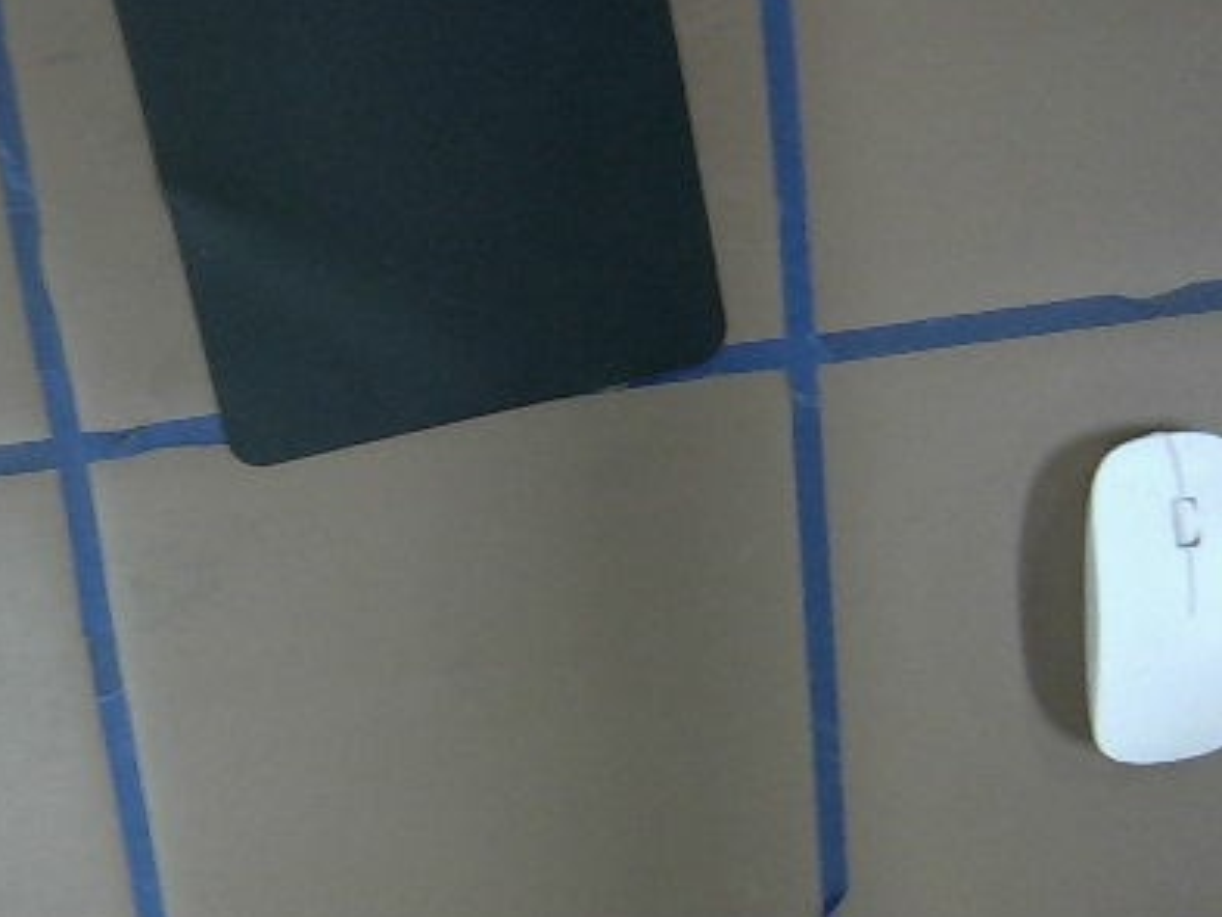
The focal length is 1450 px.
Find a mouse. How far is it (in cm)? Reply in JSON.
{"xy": [1180, 520], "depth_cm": 46.5}
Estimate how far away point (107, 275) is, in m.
0.46
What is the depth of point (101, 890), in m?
0.50
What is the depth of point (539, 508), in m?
0.48
